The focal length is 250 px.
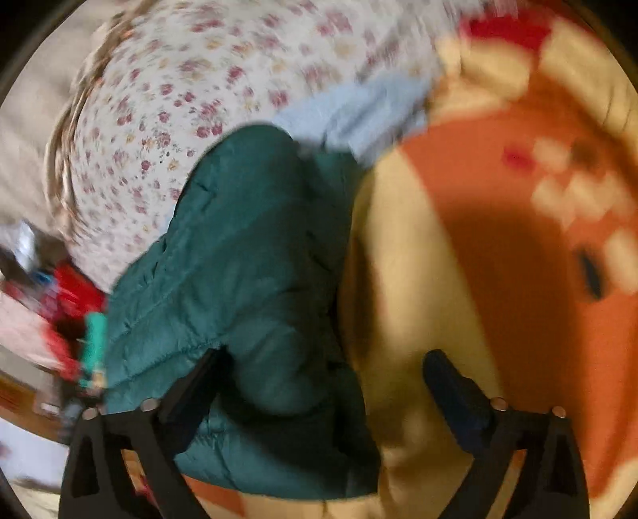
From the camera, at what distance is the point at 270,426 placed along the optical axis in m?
0.08

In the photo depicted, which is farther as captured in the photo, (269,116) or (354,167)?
(269,116)

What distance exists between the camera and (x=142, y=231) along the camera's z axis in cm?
45.1

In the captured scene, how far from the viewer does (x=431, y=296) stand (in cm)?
11.8

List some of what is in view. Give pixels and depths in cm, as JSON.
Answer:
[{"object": "fleece", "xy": [371, 116], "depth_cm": 19.3}]

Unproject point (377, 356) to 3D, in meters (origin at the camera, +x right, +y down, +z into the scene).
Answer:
(0.029, 0.038, 0.122)

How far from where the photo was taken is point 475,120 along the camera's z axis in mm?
162

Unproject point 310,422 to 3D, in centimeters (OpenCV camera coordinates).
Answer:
(-0.4, 5.3, 8.2)

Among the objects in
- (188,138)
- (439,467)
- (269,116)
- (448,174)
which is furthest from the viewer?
(188,138)

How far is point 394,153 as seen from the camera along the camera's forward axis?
19.3 centimetres

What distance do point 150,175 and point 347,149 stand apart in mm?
419

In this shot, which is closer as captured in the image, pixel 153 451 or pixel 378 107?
pixel 153 451

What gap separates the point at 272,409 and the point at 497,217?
0.15 meters

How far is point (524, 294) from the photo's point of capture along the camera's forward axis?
0.09 m

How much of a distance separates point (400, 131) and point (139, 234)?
1.886 feet

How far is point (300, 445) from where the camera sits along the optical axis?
77mm

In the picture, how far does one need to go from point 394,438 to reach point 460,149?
206 millimetres

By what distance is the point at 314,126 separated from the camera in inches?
9.33
